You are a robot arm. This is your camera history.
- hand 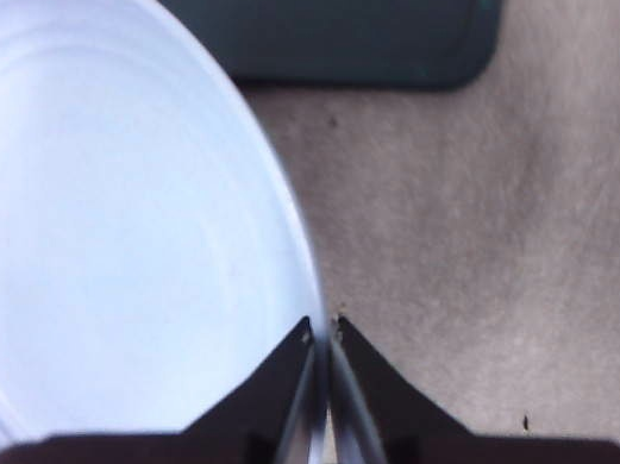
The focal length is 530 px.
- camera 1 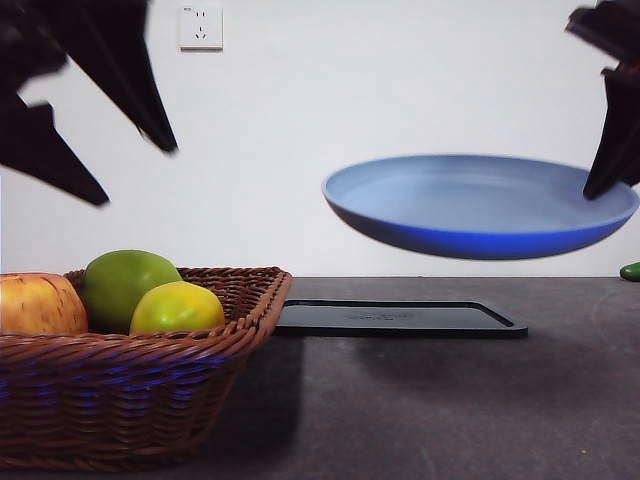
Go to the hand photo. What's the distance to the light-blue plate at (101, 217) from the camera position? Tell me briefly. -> The depth is 179 millimetres.
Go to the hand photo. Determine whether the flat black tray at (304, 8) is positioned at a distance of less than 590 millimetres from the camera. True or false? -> True
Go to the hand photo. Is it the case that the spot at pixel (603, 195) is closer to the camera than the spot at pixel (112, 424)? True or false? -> False
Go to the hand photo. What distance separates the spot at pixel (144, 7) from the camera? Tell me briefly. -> Around 134 millimetres.
